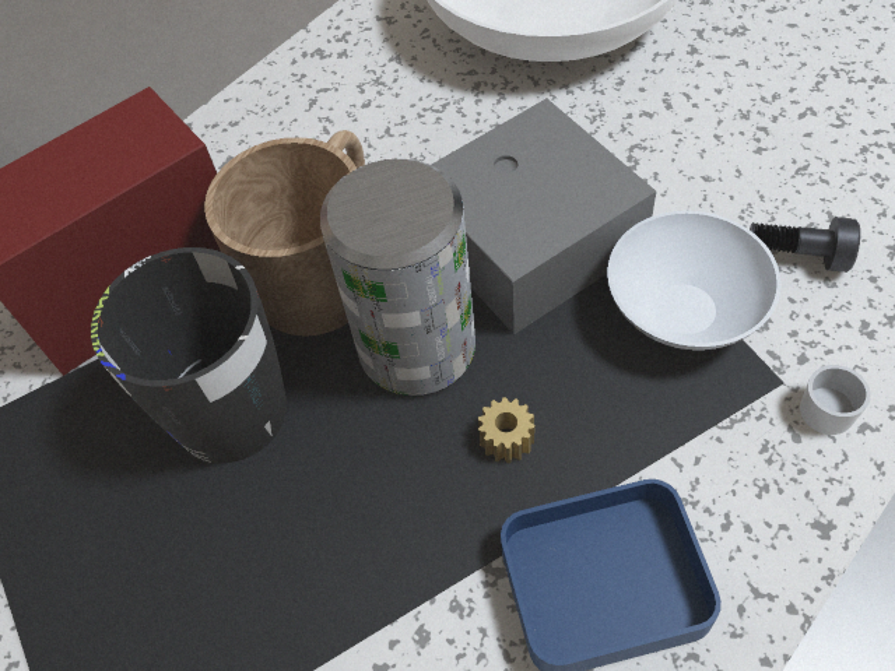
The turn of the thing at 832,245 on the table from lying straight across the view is 11 deg.
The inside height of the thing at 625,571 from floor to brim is 0.7 in.
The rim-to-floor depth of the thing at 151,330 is 3.6 in.
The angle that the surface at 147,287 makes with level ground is 88 deg.
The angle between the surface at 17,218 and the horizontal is 0 deg.
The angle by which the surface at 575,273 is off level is 90 deg.
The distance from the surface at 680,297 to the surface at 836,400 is 3.9 in.
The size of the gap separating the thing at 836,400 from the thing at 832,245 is 2.8 in.
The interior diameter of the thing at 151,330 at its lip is 2.8 in.
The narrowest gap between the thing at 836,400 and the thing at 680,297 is 1.4 in.
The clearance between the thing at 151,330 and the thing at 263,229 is 0.5 in.
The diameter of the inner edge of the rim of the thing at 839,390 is 1.0 in.
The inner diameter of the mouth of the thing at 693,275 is 3.4 in.
